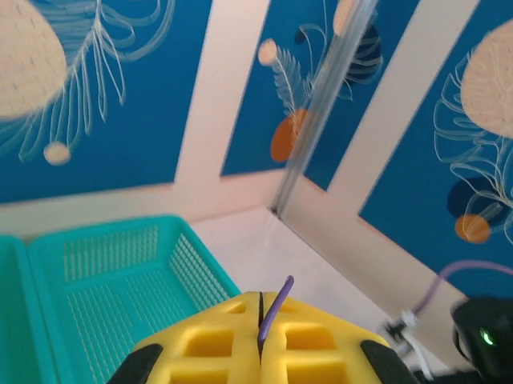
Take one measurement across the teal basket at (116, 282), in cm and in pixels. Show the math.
Physical size ≈ 25.7 cm
Edges: (45, 317), (223, 272)
Size in pixels = sqrt((223 - 45)^2 + (317 - 272)^2) = 184 px
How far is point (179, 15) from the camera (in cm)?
50.4
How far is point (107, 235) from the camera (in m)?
0.560
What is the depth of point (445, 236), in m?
0.691
